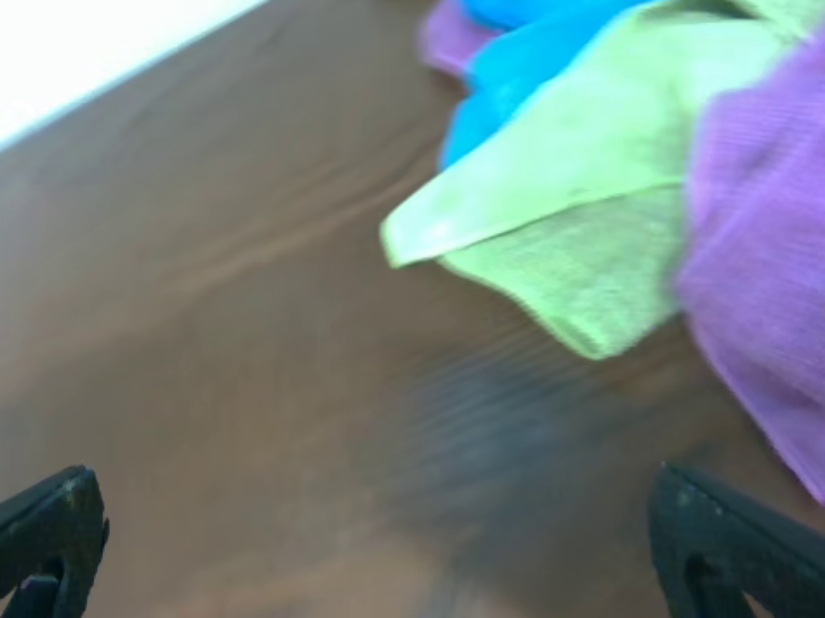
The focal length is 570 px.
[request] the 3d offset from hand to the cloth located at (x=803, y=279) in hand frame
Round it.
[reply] right: 14 centimeters, then up: 0 centimeters, then forward: 10 centimeters
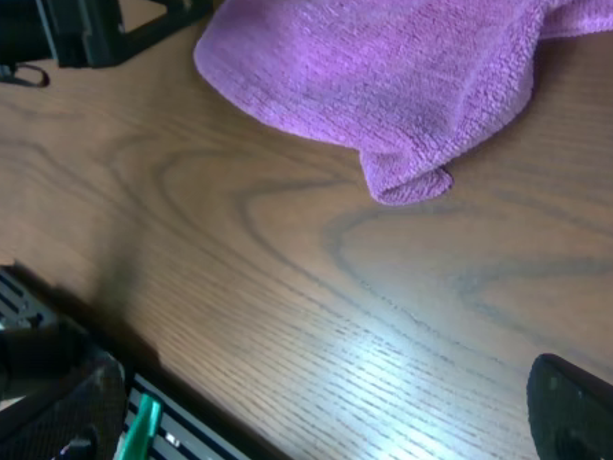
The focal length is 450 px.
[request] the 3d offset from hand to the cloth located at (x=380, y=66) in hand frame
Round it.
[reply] right: 4 centimeters, then up: 4 centimeters, then forward: 25 centimeters
